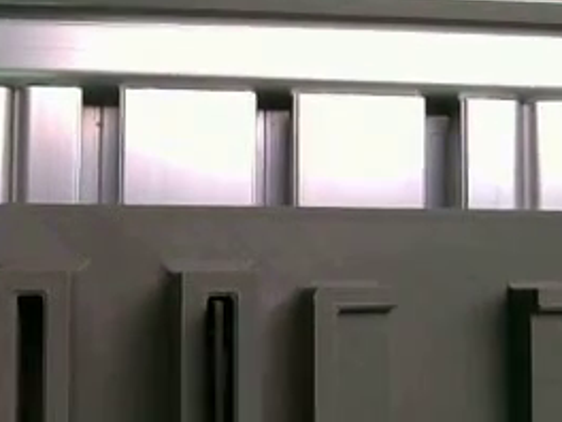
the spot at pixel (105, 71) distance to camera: 0.188 metres
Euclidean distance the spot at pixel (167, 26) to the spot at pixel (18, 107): 0.038 metres
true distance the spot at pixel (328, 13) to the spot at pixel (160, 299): 0.076 metres
